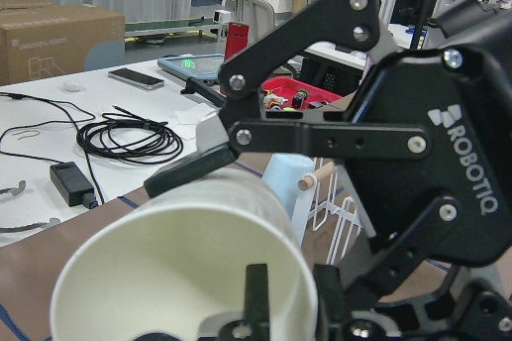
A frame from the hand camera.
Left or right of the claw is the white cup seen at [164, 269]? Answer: Left.
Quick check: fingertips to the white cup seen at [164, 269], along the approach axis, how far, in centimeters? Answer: 4.2 cm.
